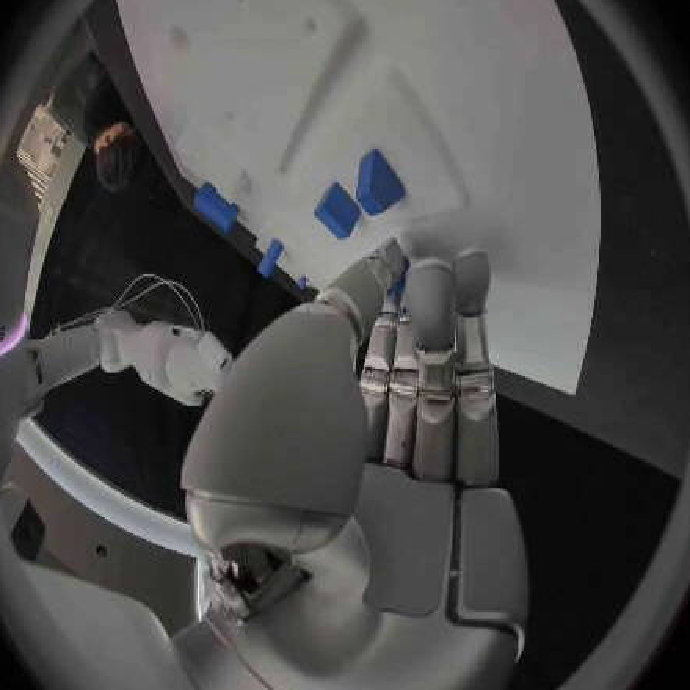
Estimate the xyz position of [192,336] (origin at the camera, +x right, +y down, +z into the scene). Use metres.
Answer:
(-0.261, -0.010, 0.309)

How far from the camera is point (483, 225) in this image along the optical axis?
0.08m

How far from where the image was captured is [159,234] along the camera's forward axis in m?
0.79

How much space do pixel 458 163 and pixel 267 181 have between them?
148mm

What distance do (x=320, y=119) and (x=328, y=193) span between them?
0.103ft

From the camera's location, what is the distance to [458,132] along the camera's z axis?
0.178 ft

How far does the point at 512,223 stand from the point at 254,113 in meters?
0.14

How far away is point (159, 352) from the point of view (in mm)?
286

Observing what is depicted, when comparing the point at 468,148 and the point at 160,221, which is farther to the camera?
the point at 160,221

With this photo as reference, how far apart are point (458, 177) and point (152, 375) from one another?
1.517ft

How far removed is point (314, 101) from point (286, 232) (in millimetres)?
156

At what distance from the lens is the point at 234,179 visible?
0.16 meters

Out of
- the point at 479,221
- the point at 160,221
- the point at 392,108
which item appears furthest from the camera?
the point at 160,221

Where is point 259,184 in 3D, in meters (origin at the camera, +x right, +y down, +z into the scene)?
(-0.076, -0.115, 0.161)

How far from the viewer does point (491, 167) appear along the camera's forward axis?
5.6cm

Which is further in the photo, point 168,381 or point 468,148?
point 168,381

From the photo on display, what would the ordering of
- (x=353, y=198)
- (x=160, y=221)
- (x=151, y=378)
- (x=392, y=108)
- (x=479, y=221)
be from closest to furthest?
(x=392, y=108) → (x=479, y=221) → (x=353, y=198) → (x=151, y=378) → (x=160, y=221)

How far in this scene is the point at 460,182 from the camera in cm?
6.9

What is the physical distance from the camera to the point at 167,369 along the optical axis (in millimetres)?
288

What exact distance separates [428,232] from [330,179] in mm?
60

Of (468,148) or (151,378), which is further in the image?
(151,378)

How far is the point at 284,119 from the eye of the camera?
8.0 cm

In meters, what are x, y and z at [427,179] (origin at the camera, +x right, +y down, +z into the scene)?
(0.033, -0.053, 0.072)
